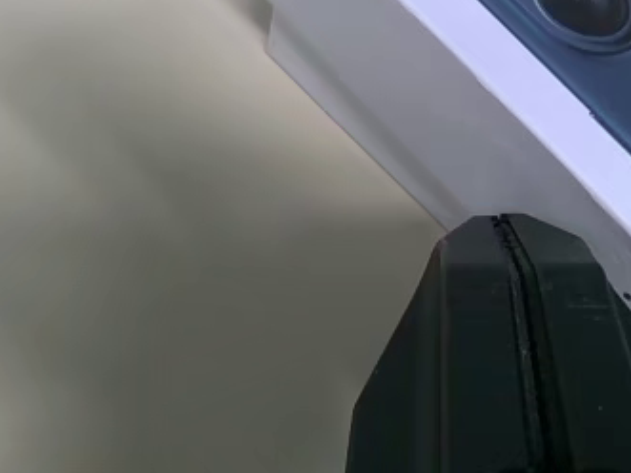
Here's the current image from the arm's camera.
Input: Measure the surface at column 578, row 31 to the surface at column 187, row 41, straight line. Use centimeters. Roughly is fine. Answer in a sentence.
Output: The vector from the surface at column 578, row 31 to the surface at column 187, row 41 has a length of 8 centimeters.
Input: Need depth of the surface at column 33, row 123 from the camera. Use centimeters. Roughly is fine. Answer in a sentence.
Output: Relative to the camera, the surface at column 33, row 123 sits at a depth of 13 centimeters.
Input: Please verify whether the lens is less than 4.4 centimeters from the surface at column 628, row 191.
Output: no
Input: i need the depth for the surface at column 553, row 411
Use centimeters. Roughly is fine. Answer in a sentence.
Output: The camera depth at the surface at column 553, row 411 is 6 centimeters.
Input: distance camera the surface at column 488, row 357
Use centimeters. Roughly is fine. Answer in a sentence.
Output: From the look of it, the surface at column 488, row 357 is 6 centimeters from the camera.
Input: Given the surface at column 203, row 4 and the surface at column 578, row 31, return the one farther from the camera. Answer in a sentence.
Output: Of the surface at column 203, row 4 and the surface at column 578, row 31, the one sitting further away is the surface at column 203, row 4.
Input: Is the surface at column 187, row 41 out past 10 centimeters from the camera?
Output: yes
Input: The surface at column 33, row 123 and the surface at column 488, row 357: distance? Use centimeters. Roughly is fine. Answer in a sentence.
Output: The estimated distance from the surface at column 488, row 357 to the surface at column 33, row 123 is 10 centimeters.
